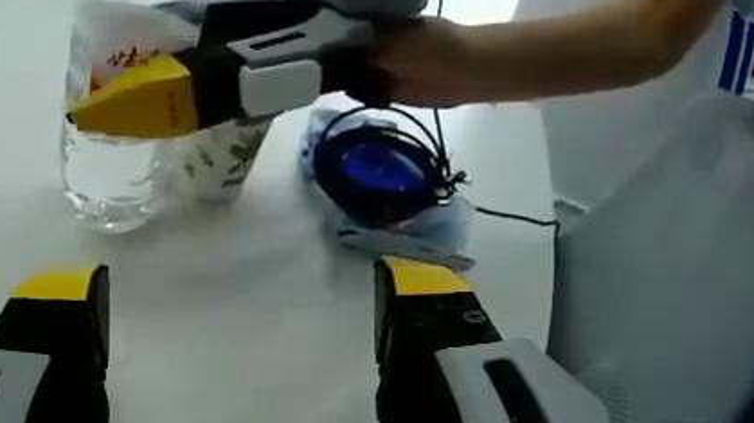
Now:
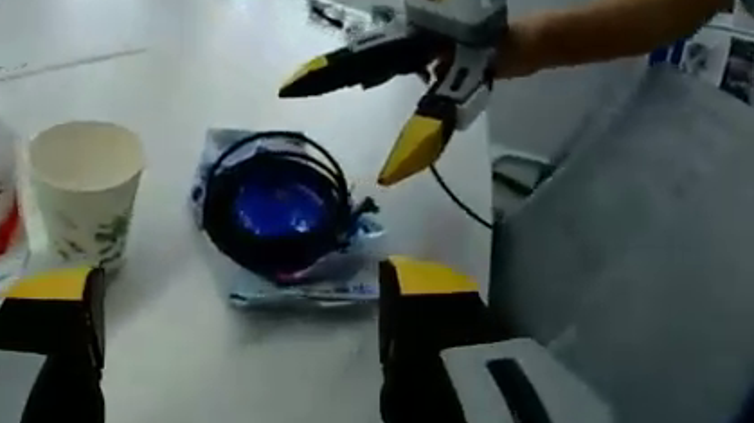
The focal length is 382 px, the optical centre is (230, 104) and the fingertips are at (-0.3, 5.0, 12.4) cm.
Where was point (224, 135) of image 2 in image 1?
[326, 113]
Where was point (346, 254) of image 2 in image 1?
[439, 215]
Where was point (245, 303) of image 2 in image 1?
[352, 239]
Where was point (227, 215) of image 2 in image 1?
[335, 169]
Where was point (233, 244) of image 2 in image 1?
[339, 192]
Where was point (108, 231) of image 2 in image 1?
[243, 147]
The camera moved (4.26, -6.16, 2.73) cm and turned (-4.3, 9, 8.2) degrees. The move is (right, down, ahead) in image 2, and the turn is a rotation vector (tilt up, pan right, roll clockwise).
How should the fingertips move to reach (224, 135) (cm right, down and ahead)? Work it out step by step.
In image 1: (326, 113)
Lens distortion: small
Corrected for the turn = (326, 113) rotated by (4.3, -9, -8.2) degrees = (263, 75)
Shift in y = 75 - 135 = -60 px
Pixels from centre = 75 - 104 = -29 px
Depth = (focal length × move down - pixels from centre × move ahead) / shift = (382 × (-6.16) - (-29) × 2.73) / (-60) = (-2353.12 - (-79.17)) / (-60) = -2273.95 / (-60) = 37.9 cm
Right of the camera = (x - centre x) × depth / focal length = (224 - 230) × 37.9 / 382 = -0.6 cm
Down from the camera = (y - centre y) × depth / focal length = (135 - 104) × 37.9 / 382 = 3.1 cm
Offset = (right, down, depth) - fingertips = (-0.6, 3.1, 37.9) - (-0.3, 5.0, 12.4) = (-0.3, -1.9, 25.5) cm
Between the fingers? no
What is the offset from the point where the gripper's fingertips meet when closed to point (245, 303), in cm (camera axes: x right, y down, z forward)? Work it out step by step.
In image 1: (352, 239)
Lens distortion: too large to triangulate
Depth by eye ≈ 19.8 cm
Right of the camera ≈ 0.9 cm
Down from the camera ≈ 11.4 cm
Offset = (right, down, depth) - fingertips = (0.9, 11.4, 19.8) - (-0.3, 5.0, 12.4) = (1.2, 6.4, 7.4) cm
Between the fingers? no
